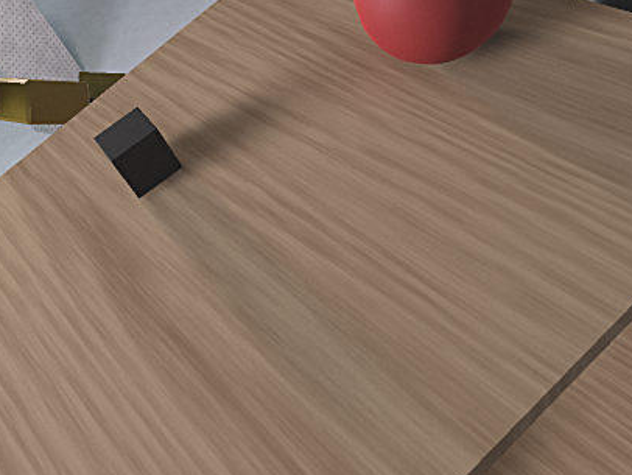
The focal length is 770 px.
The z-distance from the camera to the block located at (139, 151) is 33 cm.
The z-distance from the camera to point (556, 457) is 38 cm.
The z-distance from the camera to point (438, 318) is 25 cm.
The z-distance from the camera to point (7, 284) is 34 cm.
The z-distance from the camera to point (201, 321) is 29 cm.
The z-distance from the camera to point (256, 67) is 38 cm.
